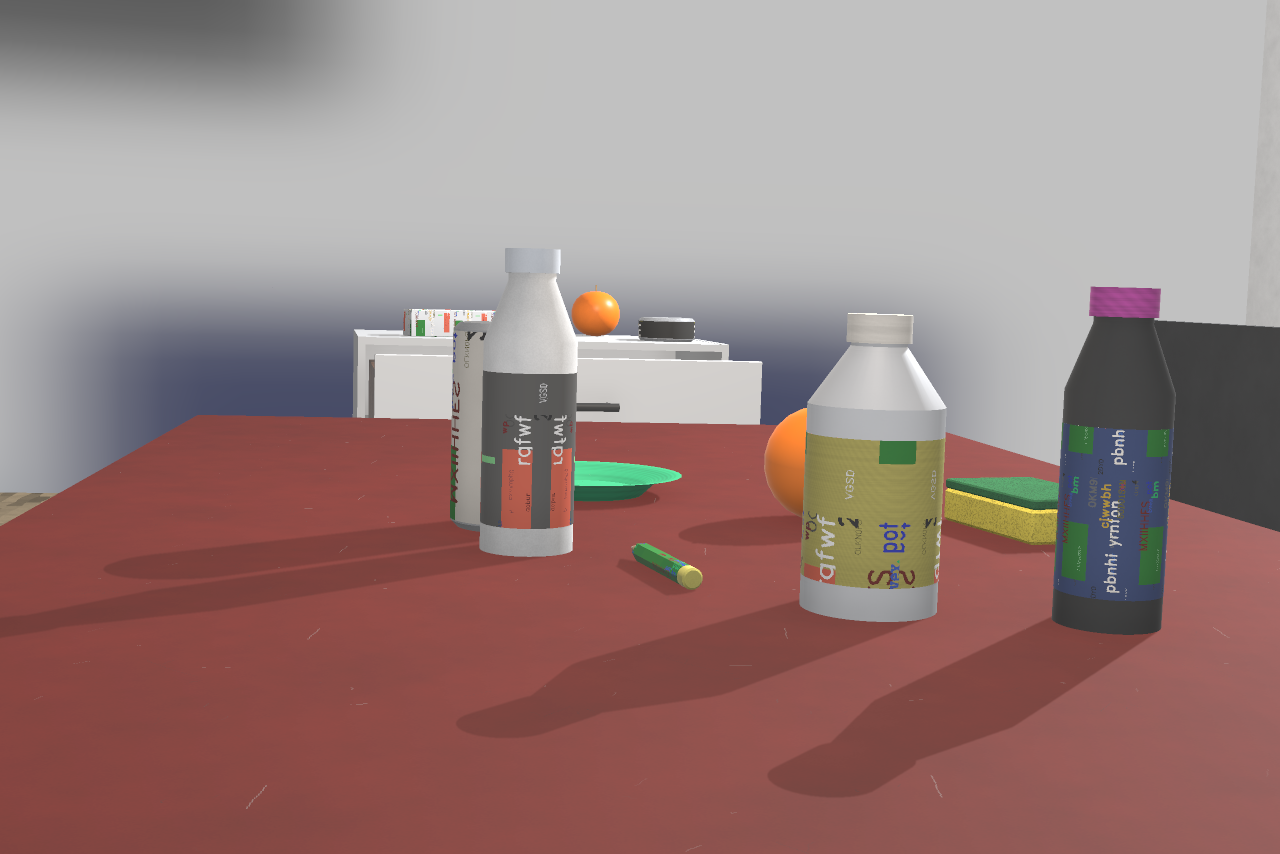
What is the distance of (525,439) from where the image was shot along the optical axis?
2.644 ft

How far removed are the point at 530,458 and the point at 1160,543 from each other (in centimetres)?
32.2

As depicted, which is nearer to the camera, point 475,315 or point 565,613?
point 565,613

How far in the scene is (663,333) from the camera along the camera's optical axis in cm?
224.8

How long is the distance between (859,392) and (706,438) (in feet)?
2.637

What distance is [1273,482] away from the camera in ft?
4.554

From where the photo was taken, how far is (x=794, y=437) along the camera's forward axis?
0.942m

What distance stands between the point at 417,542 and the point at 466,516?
0.160 ft

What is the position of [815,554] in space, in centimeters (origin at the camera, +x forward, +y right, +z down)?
(69.0, 8.0, 5.8)

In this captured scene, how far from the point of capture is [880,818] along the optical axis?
1.391ft

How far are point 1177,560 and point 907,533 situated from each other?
26.4cm

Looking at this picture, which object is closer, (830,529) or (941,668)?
(941,668)

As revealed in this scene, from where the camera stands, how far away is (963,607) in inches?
28.10

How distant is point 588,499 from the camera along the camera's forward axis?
1024mm

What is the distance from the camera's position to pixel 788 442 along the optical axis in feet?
3.094

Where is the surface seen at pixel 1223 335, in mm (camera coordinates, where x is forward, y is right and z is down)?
(1481, 570, -89)

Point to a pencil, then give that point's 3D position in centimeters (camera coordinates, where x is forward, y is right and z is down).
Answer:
(667, 565), at (75.7, 1.4, 6.9)

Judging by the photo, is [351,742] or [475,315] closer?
[351,742]
